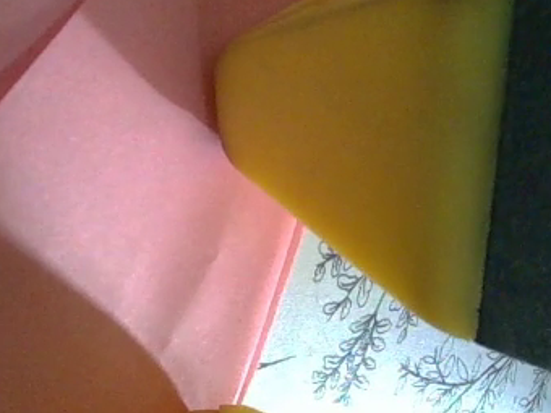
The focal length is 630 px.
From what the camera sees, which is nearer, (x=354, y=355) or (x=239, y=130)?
(x=239, y=130)

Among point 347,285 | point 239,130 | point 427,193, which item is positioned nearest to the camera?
point 427,193

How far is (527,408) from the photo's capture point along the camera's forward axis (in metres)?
0.164

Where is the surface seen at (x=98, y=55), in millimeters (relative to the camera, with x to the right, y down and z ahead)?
(-20, -17, 70)

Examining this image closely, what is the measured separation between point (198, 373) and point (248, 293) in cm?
1.3

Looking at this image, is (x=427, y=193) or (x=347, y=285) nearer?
(x=427, y=193)

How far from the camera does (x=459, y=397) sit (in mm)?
141

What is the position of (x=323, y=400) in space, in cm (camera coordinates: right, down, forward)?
(0.8, 3.4, 11.1)

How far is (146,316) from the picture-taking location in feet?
0.265

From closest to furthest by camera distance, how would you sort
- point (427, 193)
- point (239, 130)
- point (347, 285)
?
point (427, 193), point (239, 130), point (347, 285)

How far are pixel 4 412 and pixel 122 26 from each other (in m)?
0.047

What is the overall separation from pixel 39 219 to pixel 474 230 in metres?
0.045

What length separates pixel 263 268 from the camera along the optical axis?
0.092 metres

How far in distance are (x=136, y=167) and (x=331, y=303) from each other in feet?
0.151

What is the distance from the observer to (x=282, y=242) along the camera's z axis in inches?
3.70

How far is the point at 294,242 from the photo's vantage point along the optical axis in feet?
0.319

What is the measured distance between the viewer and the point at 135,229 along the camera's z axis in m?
0.077

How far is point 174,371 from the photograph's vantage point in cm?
8.6

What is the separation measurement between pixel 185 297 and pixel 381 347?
49 mm

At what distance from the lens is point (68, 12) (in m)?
0.067

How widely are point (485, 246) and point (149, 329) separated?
0.044 m

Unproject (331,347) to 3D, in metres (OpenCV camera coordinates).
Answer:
(0.009, 0.024, 0.109)
